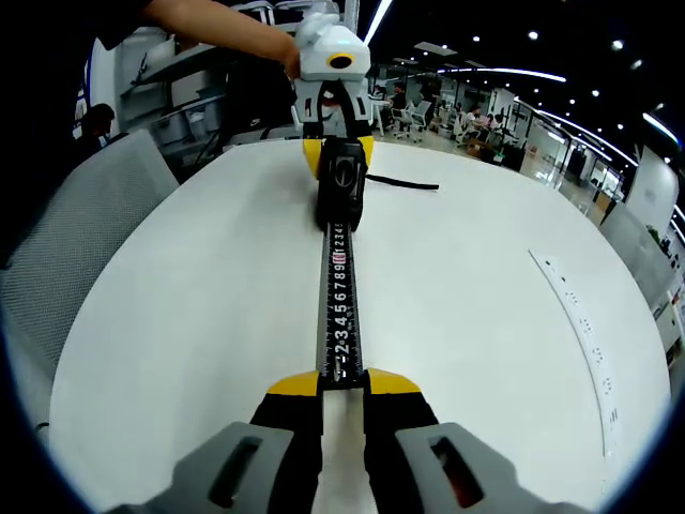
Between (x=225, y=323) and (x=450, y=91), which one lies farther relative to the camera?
(x=450, y=91)

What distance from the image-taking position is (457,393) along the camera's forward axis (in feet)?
0.388

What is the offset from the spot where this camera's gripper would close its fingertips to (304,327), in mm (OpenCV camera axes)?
(-33, -18, 27)

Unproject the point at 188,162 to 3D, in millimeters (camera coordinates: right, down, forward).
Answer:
(-1027, -669, 1101)

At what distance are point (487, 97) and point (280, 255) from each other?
6299 mm

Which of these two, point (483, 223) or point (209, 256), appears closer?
point (209, 256)

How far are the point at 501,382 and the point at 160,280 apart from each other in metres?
0.311

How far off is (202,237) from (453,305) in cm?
26.4

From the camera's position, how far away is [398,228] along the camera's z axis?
244 millimetres

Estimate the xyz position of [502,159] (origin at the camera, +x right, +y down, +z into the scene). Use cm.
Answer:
(307.3, -208.4, 332.2)

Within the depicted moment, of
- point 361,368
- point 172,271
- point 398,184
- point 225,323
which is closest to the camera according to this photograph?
point 361,368

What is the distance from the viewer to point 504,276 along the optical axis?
7.82 inches

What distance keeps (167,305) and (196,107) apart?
1454 millimetres

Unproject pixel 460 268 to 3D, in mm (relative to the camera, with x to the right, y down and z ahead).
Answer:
(113, 3, 204)

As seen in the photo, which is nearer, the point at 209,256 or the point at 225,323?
the point at 225,323

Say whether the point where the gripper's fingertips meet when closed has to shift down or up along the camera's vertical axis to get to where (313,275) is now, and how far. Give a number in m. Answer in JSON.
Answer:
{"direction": "up", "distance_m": 0.053}

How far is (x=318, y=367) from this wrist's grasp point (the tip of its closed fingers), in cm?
2.1

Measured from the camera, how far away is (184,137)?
42.48 inches

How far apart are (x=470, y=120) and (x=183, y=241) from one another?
526.1cm

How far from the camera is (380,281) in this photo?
0.613 feet

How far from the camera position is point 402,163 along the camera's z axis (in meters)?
0.420

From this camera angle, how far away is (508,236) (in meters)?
0.257

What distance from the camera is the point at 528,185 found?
478mm

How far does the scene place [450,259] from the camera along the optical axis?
212 mm

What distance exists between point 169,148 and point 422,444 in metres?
1.725

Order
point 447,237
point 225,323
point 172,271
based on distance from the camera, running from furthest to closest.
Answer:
point 447,237
point 172,271
point 225,323

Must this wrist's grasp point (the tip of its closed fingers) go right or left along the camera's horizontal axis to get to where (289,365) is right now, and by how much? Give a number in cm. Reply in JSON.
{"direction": "left", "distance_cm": 4.0}
